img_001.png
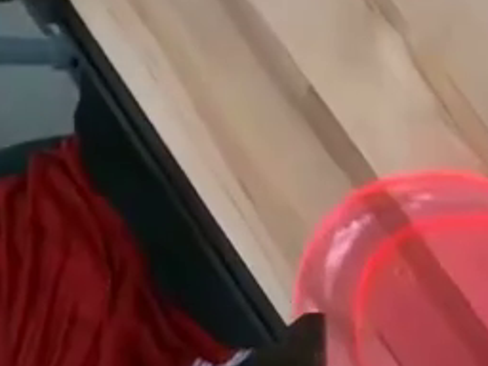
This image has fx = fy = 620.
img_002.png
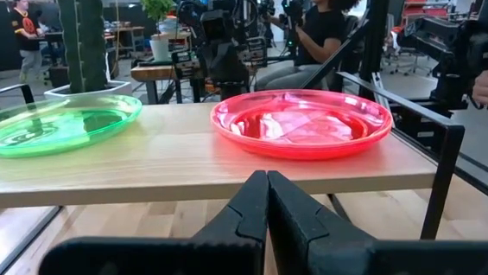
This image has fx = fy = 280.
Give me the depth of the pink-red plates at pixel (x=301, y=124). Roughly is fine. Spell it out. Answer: twenty-seven centimetres
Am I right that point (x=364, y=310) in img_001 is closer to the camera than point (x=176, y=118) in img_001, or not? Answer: yes
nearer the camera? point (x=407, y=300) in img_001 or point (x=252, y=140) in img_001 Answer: point (x=407, y=300) in img_001
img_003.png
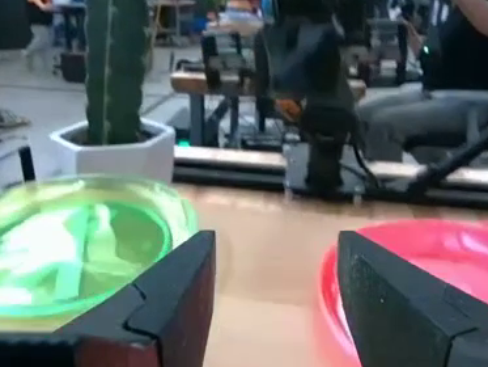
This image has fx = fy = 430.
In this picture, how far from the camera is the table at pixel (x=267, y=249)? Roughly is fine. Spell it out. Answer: twenty-nine centimetres
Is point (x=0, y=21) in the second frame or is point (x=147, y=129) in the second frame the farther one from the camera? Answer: point (x=0, y=21) in the second frame
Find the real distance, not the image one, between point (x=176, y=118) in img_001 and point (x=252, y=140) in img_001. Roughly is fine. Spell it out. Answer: five centimetres
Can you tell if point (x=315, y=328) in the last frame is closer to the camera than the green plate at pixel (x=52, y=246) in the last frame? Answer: yes
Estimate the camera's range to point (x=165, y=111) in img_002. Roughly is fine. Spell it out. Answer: thirty-five centimetres
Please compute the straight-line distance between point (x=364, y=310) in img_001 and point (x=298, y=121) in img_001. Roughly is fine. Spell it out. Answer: seven centimetres
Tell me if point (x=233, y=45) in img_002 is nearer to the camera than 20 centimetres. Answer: no
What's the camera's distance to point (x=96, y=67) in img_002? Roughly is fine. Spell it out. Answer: fifty-one centimetres
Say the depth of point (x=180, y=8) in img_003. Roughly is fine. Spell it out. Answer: five hundred thirty-five centimetres
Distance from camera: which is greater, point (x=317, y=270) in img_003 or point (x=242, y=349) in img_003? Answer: point (x=317, y=270) in img_003
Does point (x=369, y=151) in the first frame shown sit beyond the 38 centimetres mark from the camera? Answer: no
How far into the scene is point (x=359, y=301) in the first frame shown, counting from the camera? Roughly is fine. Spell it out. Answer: twenty-one centimetres
